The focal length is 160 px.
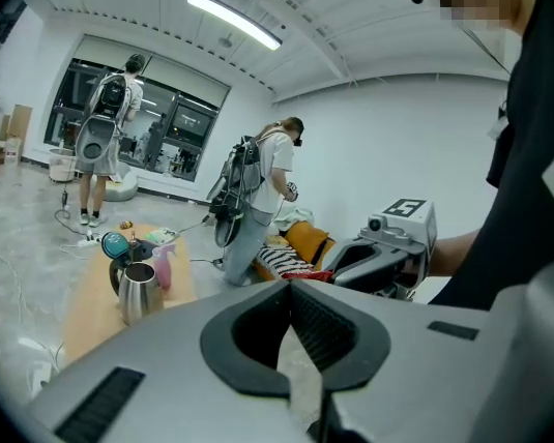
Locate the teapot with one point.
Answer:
(139, 291)

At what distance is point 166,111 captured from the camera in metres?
2.38

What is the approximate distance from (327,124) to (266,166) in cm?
145.6

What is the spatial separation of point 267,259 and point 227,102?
10.632 ft

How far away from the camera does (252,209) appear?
1.22 meters

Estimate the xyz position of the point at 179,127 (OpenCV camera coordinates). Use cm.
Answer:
(-204.3, -187.8, 263.5)

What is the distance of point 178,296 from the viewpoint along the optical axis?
568 mm

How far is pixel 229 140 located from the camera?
2982 millimetres

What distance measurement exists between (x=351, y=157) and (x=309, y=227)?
3.142 ft

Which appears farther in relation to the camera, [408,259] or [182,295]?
[182,295]

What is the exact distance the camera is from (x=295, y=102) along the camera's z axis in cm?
248.4

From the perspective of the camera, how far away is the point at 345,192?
5.377 ft

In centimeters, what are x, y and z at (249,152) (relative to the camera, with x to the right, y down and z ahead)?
(-21.7, -51.8, 110.9)

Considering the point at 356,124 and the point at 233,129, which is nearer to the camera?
the point at 356,124

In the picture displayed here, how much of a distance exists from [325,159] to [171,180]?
290.6 centimetres

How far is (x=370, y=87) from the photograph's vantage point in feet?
4.57

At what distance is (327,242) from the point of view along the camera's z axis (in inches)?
61.13

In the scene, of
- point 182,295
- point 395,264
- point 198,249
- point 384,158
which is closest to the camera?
point 395,264
